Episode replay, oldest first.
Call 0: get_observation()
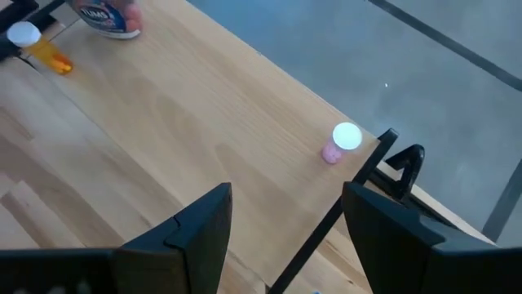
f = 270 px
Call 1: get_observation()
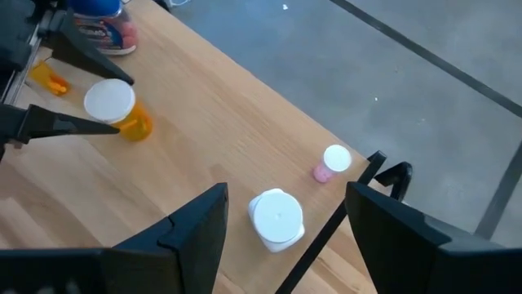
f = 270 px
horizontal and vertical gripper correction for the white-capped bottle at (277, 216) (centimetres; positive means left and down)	0.2, 6.8
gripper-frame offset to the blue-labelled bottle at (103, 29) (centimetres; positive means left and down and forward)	19.9, -7.7, 23.3
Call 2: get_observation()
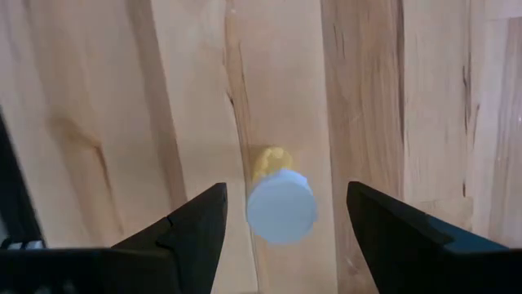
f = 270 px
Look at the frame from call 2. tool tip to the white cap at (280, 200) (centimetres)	1.6
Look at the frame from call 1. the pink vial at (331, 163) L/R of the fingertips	right
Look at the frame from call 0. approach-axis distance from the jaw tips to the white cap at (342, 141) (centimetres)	12.9
